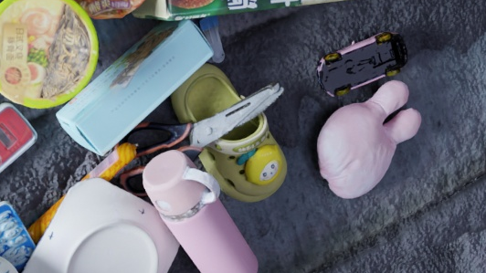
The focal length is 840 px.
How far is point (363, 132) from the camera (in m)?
1.038
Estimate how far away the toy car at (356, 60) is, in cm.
105.6
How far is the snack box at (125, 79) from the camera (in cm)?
91.4
